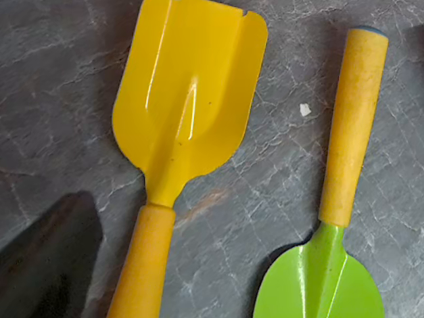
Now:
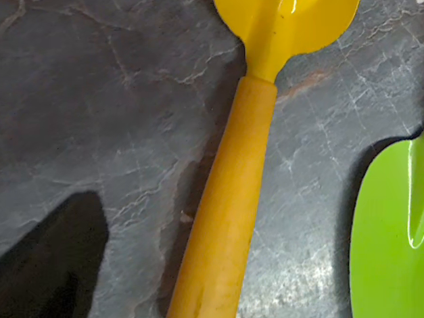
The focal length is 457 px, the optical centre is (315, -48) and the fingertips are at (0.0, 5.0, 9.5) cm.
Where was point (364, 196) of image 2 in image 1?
[260, 308]
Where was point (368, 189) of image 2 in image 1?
[263, 300]
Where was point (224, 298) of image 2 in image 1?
out of view
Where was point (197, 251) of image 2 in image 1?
out of view
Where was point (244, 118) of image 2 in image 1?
[143, 245]
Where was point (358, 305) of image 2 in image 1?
out of view
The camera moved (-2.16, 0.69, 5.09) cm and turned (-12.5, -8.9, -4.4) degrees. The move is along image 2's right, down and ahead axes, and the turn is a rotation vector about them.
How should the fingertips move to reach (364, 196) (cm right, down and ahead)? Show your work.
In image 1: (260, 308)
Lens distortion: small
Without the rotation = (260, 308) rotated by (12.5, 8.9, 4.4) degrees = (314, 165)
Parallax in x = 314 − 364 = -50 px
Pixels from centre = 314 − 315 = -1 px
Depth = (focal length × move right − pixels from centre × move ahead) / parallax = (457 × (-2.16) − (-1) × 5.09) / (-50) = (-987.12 − (-5.09)) / (-50) = -982.03 / (-50) = 19.6 cm
Right of the camera ≈ 2.1 cm
Down from the camera ≈ 9.8 cm
From the fingertips = (right, down, depth) − fingertips = (2.1, 9.8, 19.6) − (0.0, 5.0, 9.5) = (2.1, 4.8, 10.1) cm
Between the fingers? no
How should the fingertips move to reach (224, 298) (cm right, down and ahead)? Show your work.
In image 1: out of view, so can't triangulate
Depth by eye ≈ 16.6 cm
Right of the camera ≈ -3.3 cm
Down from the camera ≈ 11.8 cm
From the fingertips = (right, down, depth) − fingertips = (-3.3, 11.8, 16.6) − (0.0, 5.0, 9.5) = (-3.3, 6.8, 7.1) cm
Between the fingers? no
